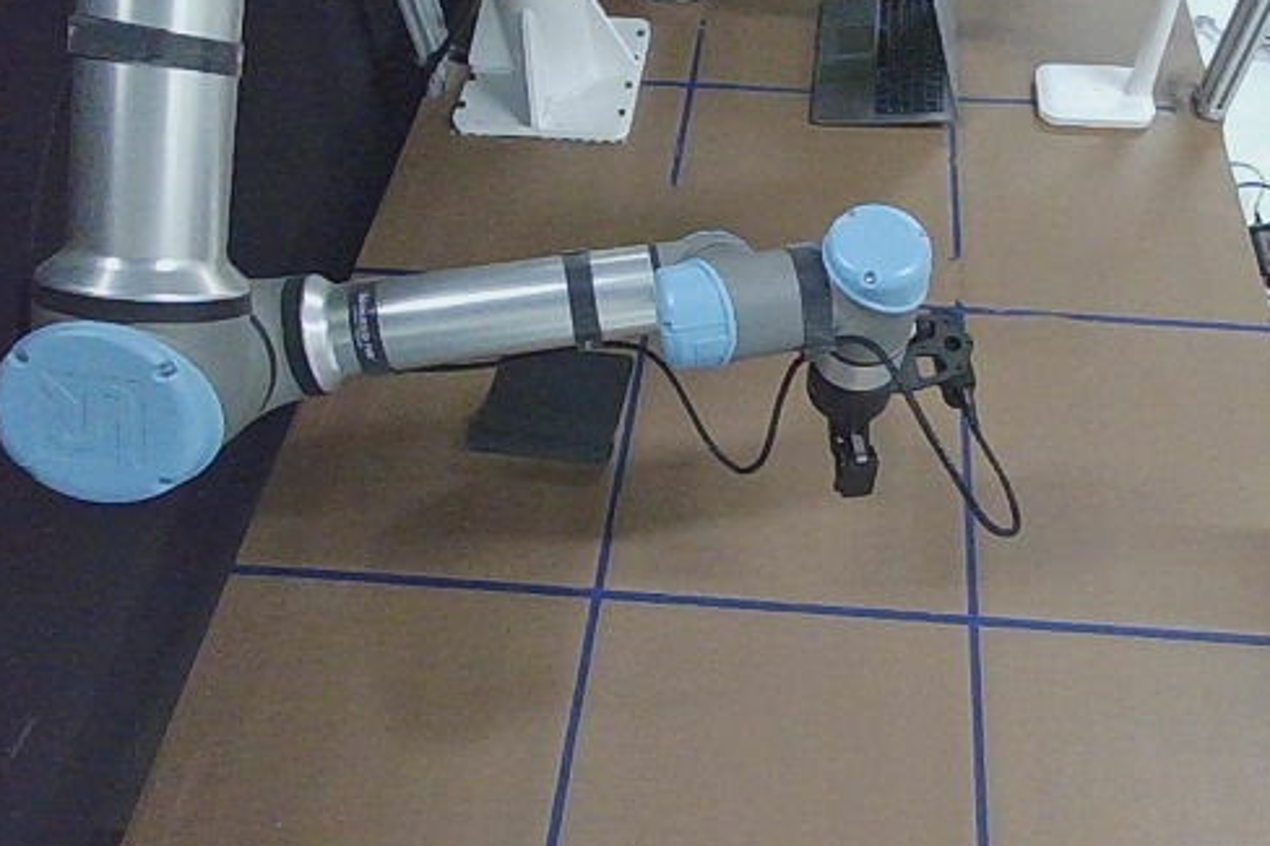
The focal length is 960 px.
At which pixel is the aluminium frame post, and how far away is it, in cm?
(1247, 35), 131.5 cm
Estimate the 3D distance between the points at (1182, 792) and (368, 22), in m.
1.462
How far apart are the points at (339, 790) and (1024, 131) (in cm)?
118.6
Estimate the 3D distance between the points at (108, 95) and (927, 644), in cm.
83.3
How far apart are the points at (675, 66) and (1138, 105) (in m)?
0.706
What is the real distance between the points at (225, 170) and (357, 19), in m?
0.941
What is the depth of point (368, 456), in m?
1.118
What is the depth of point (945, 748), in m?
0.936
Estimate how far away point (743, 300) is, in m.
0.651
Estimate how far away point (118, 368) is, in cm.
55.1
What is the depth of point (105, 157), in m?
0.555
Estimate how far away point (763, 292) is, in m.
0.655
